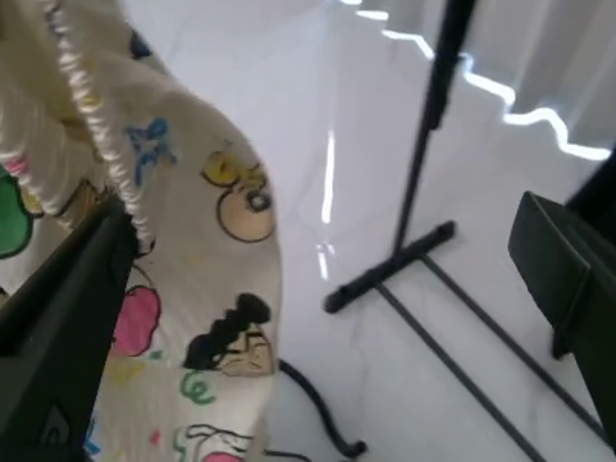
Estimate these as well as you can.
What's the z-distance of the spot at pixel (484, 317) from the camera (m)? I'd estimate 1.160 m.
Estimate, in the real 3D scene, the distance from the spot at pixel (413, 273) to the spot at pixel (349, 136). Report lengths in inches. roughly 19.2 in
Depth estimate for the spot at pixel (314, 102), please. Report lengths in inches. Around 61.9 in.
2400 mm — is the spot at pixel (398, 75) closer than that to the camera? Yes
